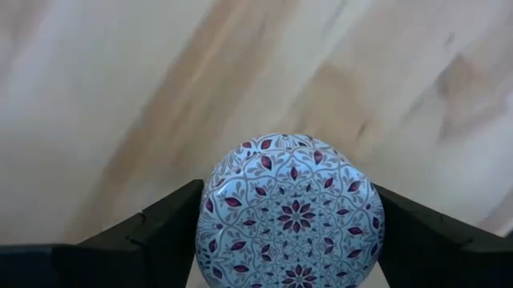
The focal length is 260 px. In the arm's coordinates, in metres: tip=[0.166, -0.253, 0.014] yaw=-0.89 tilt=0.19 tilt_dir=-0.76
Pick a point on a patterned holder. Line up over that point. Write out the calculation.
Patterned holder: pixel (290, 210)
Where the gripper would land: (282, 192)
Gap right in the image ≈ -0.004 m
Gap up in the image ≈ 0.007 m (as if seen from straight overhead; perspective puts the point's pixel below the landing spot)
Image right, in the arm's axes = (cos(yaw), sin(yaw)) = (cos(-0.89), sin(-0.89)) = (0.629, -0.777)
Image up, in the arm's axes = (-sin(yaw), cos(yaw)) = (0.777, 0.629)
Move = gap right * image right + gap up * image up = -0.004 * (0.629, -0.777) + 0.007 * (0.777, 0.629) = (0.003, 0.008) m
Goal = tip + move = (0.166, -0.253) + (0.003, 0.008) = (0.169, -0.245) m
Distance to move = sqrt(0.003^2 + 0.008^2) = 0.009 m
Lined up before moving (within 0.02 m)? 0.009 < 0.02, so yes
